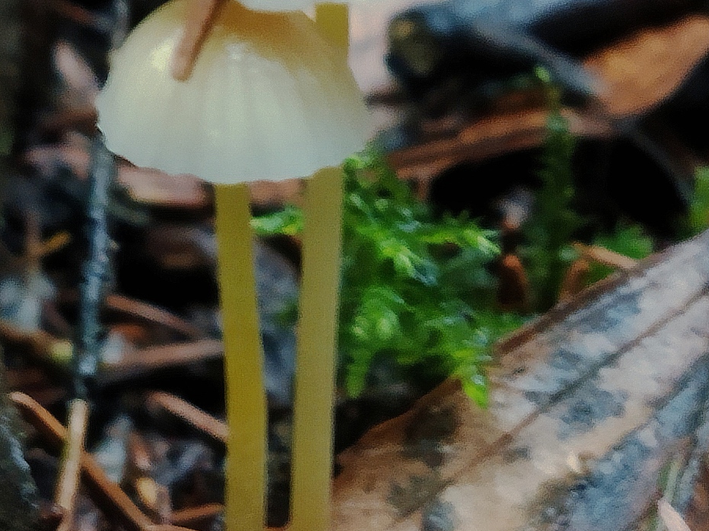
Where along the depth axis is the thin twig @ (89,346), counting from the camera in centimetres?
roughly 10.8 cm
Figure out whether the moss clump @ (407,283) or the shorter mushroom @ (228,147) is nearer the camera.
the shorter mushroom
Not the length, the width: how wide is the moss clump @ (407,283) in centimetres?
roughly 1.2 cm
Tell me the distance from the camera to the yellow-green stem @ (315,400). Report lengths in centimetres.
roughly 8.8 cm
